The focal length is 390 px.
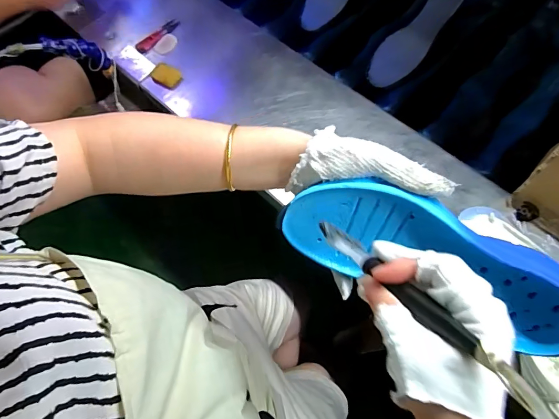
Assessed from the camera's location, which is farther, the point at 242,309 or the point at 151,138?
the point at 242,309

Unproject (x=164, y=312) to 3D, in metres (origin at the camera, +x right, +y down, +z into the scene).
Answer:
(-0.086, 0.077, 0.284)

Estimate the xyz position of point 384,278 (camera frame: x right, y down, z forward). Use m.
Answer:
(0.069, 0.047, 0.262)

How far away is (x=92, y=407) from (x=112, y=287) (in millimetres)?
80

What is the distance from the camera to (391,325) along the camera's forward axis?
23.6 cm

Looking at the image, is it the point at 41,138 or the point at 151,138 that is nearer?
the point at 41,138

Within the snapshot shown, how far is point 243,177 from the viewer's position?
14.19 inches

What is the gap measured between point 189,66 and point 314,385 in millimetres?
618

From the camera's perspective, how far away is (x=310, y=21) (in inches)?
32.53

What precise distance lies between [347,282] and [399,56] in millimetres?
530

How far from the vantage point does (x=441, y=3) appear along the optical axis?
0.718 m

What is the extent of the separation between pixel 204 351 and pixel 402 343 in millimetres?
156

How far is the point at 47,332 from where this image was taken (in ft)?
0.607

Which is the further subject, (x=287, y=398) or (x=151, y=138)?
(x=287, y=398)

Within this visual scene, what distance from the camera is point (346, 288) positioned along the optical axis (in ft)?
1.207

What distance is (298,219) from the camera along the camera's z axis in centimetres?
35.0

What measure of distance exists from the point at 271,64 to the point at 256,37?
0.249ft

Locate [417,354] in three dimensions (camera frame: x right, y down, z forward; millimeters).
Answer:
(77, 82, 222)

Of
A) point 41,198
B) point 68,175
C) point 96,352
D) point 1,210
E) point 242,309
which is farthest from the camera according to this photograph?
point 242,309

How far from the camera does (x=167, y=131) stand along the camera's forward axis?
34.5 cm

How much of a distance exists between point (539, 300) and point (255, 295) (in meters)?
0.459

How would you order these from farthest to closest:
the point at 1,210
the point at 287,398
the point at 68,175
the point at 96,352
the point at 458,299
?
the point at 287,398 > the point at 68,175 > the point at 1,210 > the point at 458,299 > the point at 96,352

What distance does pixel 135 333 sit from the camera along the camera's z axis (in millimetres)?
242
